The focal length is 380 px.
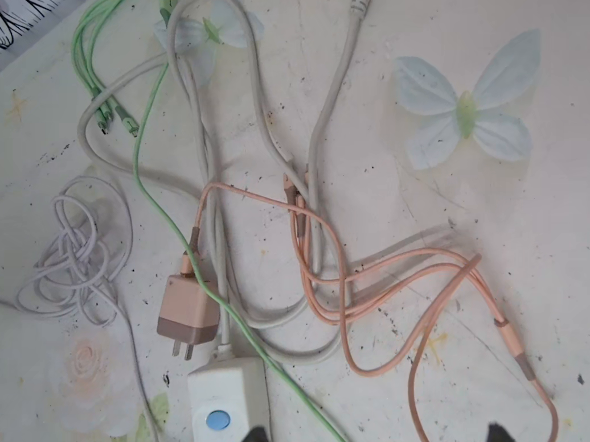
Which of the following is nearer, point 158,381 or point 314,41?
point 314,41

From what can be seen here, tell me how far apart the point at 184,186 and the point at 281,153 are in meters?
0.108

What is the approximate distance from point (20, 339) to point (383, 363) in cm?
38.2

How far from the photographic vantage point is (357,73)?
0.299 meters

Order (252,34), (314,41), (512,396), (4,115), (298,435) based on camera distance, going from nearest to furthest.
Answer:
(512,396) < (298,435) < (314,41) < (252,34) < (4,115)

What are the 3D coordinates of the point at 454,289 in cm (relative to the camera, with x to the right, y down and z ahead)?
(10.8, 4.3, 24.0)

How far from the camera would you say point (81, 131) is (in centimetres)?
41.5

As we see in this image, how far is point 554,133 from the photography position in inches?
8.90

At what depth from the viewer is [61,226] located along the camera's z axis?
0.397m

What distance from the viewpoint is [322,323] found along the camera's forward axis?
29.7cm

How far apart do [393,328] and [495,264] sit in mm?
84

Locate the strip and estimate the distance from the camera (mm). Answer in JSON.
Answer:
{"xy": [225, 392], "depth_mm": 296}

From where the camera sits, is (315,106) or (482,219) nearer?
(482,219)

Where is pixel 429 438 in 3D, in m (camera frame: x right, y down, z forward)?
(0.094, 0.142, 0.250)

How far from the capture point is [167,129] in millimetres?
388

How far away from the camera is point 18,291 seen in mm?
463

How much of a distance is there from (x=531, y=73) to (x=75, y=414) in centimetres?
48.1

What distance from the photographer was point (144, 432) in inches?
14.57
